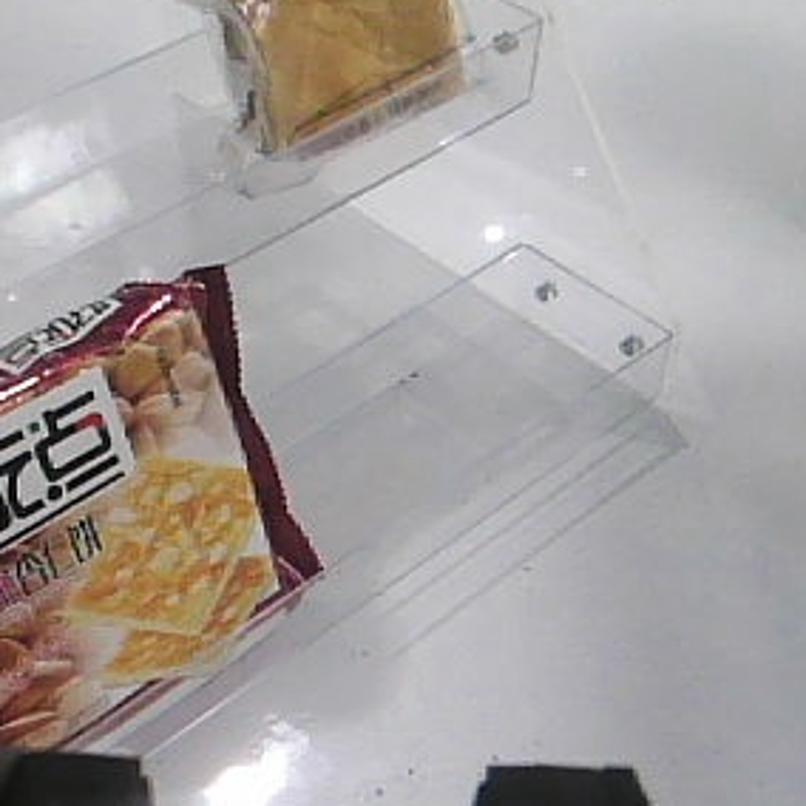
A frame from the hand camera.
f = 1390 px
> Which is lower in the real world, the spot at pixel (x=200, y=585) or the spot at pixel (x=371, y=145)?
the spot at pixel (x=200, y=585)
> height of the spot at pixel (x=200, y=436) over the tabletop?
0.091m
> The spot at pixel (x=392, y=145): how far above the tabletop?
0.106m
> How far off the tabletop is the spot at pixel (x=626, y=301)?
0.000m
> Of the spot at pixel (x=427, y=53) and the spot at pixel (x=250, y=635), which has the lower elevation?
the spot at pixel (x=250, y=635)
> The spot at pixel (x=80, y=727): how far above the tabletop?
0.028m
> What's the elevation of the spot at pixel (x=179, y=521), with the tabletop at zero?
0.070m
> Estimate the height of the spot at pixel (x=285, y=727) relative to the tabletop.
0.000m
